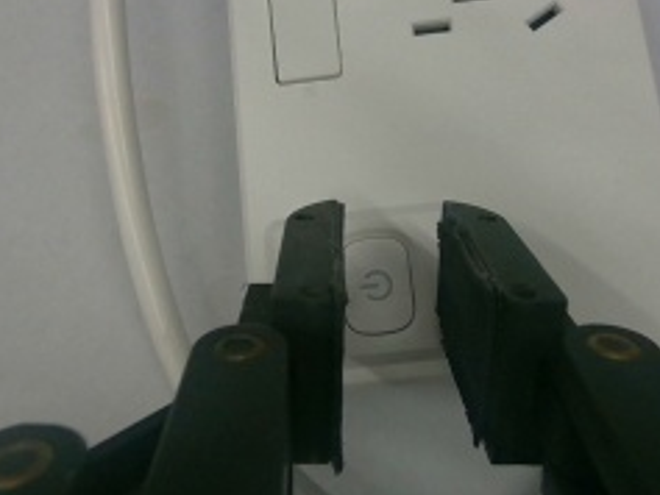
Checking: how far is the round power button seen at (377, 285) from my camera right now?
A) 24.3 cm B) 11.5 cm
B)

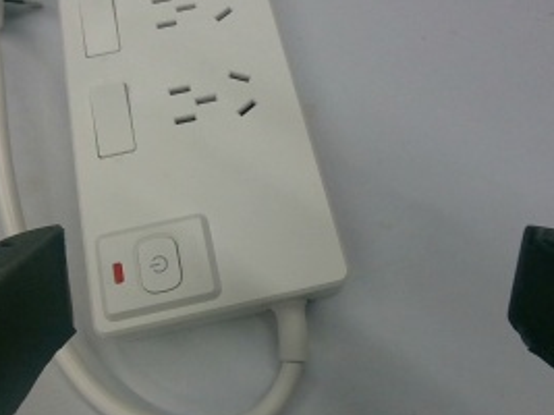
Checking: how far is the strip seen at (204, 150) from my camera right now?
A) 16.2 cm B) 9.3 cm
A)

